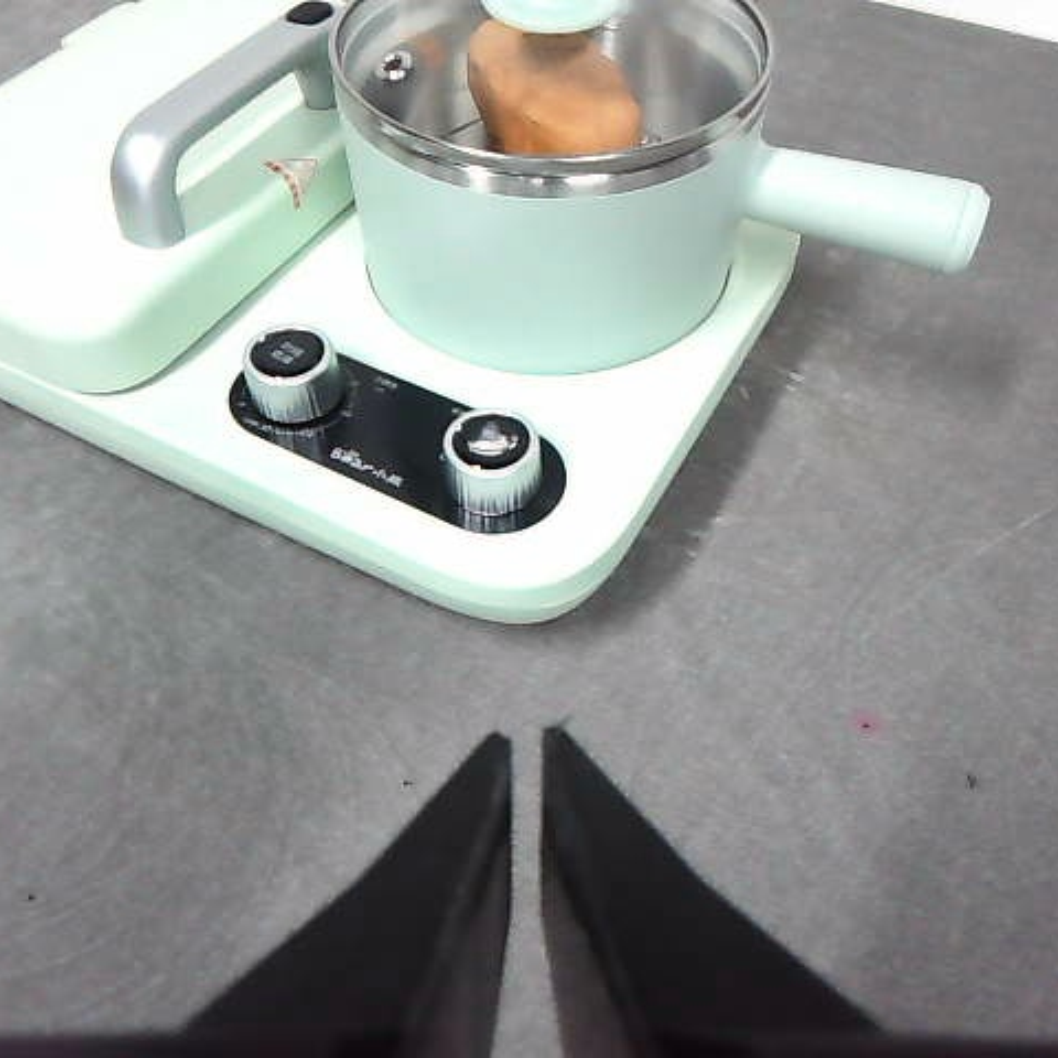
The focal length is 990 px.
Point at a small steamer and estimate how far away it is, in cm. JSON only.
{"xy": [560, 252], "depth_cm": 33.7}
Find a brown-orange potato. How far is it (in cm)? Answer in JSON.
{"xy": [554, 100], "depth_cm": 35.6}
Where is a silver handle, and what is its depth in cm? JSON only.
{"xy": [192, 137], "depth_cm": 36.3}
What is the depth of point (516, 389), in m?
0.376
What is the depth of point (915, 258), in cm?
35.0
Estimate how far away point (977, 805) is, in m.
0.333
